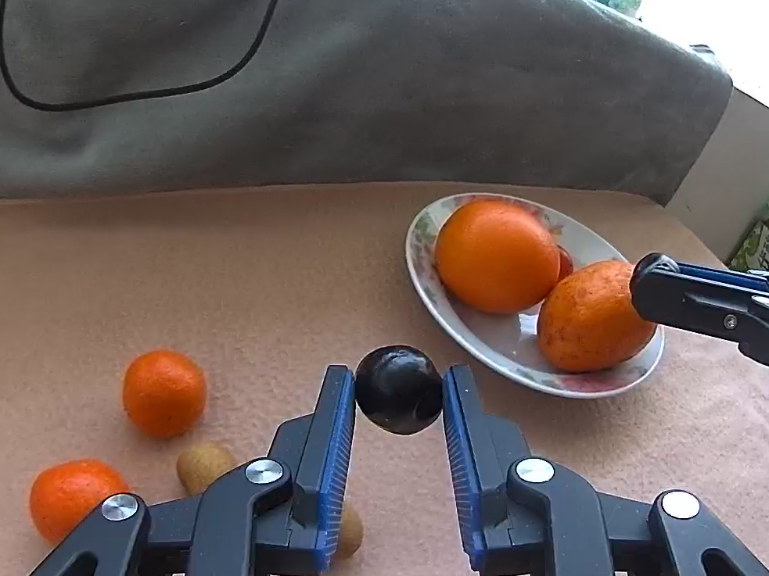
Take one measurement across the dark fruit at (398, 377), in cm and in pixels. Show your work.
Real size ≈ 2.3 cm
Edge pixels: (398, 345), (398, 433)
Size in the image = 433 - 345 = 88 px
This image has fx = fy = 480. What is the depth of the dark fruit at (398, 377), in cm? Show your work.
Distance = focal length * real size / size in the image = 480 * 2.3 / 88 = 12.5 cm
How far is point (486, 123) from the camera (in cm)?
35.2
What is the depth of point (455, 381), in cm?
11.1
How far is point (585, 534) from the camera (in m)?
0.060
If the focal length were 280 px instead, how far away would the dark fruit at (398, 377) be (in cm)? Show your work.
Distance = focal length * real size / size in the image = 280 * 2.3 / 88 = 7.3 cm
